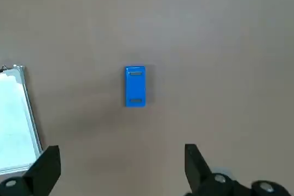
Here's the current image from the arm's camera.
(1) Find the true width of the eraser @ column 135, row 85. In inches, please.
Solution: Approximately 2.1 in.
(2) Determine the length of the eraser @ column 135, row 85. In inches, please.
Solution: Looks like 4.3 in.
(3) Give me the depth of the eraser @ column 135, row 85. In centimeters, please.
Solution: The camera is 55.8 cm from the eraser @ column 135, row 85.
